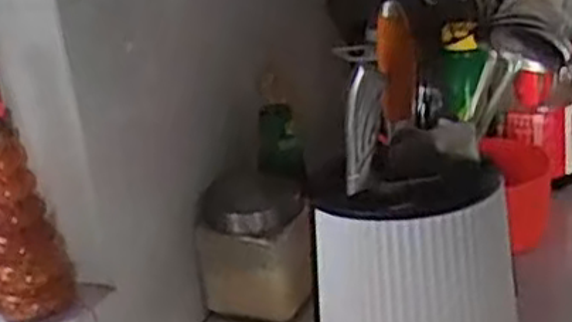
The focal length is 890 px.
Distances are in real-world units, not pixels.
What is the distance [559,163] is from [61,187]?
2.125 ft

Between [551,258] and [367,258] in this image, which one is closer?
[367,258]

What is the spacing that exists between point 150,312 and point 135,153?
0.745 metres

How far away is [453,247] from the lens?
2.499 ft

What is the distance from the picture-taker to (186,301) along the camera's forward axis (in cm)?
93.2

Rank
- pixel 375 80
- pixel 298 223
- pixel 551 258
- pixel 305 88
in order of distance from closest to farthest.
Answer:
pixel 375 80 → pixel 298 223 → pixel 551 258 → pixel 305 88

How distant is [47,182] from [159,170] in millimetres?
818

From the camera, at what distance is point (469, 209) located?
74.9 cm

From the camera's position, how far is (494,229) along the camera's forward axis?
0.770 meters

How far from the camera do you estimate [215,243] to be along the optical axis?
3.093ft

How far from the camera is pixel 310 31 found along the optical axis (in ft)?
4.519

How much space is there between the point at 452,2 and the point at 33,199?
2.167 ft

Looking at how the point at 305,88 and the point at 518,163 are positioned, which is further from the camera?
the point at 305,88

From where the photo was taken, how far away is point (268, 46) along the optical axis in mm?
1418

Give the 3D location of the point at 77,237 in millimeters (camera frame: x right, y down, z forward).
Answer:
(-194, 71, 824)

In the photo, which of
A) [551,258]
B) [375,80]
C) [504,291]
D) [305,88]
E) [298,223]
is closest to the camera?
[375,80]

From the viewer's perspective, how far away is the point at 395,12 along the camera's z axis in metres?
0.727

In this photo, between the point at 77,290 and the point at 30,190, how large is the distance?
0.113 m

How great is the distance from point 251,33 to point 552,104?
48.6cm

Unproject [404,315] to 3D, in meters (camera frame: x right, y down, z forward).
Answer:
(0.103, 0.135, 0.789)

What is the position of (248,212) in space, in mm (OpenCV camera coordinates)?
(-39, 53, 935)

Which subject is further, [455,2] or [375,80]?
[455,2]

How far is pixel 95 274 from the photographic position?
2.757 ft
